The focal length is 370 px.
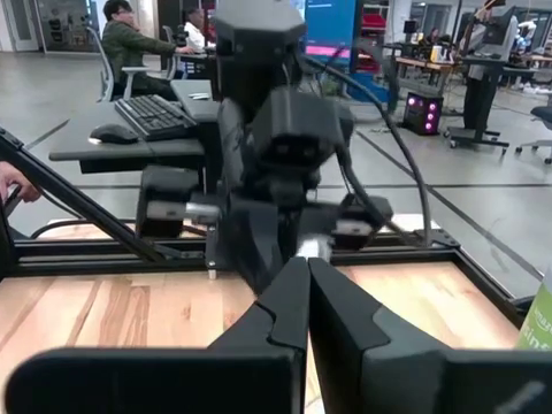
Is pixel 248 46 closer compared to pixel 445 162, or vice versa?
pixel 248 46

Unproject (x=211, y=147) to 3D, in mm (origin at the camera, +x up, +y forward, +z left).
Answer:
(152, 955, 167)

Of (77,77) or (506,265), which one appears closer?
(506,265)

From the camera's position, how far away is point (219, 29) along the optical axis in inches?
9.79

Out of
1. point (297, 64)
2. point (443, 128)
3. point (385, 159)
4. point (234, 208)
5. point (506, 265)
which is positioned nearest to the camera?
point (234, 208)

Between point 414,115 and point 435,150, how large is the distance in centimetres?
68.8

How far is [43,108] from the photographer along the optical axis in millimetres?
3952

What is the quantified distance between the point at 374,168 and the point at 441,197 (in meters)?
0.73

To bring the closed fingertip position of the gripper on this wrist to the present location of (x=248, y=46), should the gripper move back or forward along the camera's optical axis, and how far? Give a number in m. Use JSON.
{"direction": "forward", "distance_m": 0.138}

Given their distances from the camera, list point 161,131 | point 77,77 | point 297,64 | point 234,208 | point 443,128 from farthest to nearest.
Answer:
point 77,77 > point 443,128 > point 161,131 > point 297,64 > point 234,208

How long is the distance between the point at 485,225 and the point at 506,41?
99.36 inches

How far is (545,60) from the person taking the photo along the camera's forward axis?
15.914 feet

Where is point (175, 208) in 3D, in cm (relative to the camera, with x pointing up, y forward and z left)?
(-0.1, 24.0, 6.5)

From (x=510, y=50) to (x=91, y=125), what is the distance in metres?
4.55

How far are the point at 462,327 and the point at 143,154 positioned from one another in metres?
0.75

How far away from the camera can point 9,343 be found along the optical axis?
17.24 inches

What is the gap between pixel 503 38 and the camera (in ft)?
13.30

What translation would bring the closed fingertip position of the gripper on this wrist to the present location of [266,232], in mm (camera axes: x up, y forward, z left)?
(3, 126, 15)

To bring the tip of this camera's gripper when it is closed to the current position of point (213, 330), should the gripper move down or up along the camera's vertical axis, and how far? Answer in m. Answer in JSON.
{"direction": "down", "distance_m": 0.140}

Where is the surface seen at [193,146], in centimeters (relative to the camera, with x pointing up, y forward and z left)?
(15.3, 94.6, 20.9)

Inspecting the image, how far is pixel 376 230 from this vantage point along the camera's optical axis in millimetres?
298

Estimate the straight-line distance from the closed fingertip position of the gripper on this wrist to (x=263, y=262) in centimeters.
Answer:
12.1

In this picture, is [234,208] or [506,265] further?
[506,265]

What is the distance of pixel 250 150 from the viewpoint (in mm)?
254

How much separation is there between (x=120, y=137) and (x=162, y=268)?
481 mm

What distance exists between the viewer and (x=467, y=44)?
4.20 meters

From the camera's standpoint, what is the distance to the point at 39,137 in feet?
10.63
